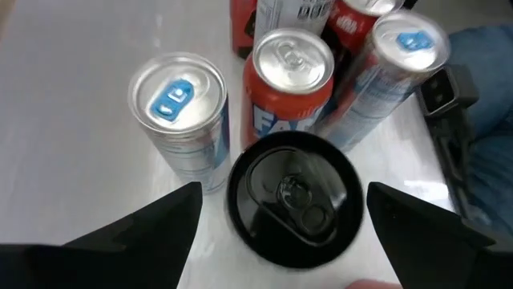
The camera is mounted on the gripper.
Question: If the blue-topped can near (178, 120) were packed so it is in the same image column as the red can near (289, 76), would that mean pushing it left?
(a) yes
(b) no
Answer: b

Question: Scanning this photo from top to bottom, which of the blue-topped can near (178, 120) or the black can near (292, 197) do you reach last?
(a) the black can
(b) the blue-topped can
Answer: a

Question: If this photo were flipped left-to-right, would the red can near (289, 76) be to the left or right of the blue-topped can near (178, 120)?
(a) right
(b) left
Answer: b

